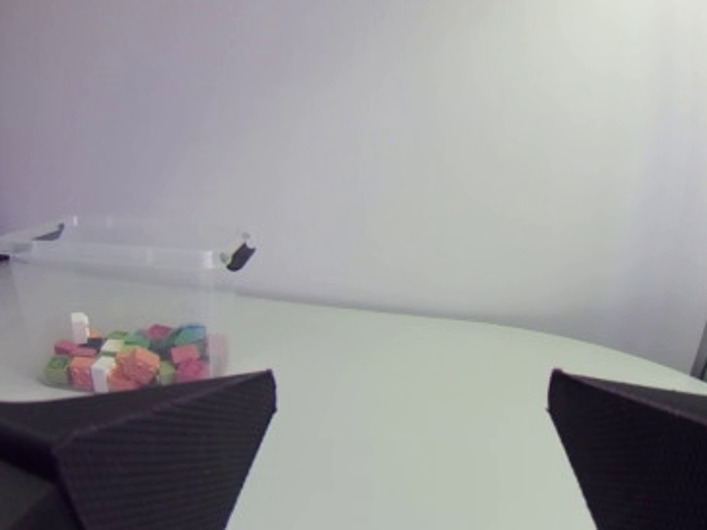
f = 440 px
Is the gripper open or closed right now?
It's open.
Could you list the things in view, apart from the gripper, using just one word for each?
Container, blocks, table, wall
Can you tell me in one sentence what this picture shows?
A clear plastic container holding colourful blocks sits on a pale table in front of a plain wall, with two dark gripper fingers in the foreground.
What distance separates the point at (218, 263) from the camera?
~39.8 centimeters
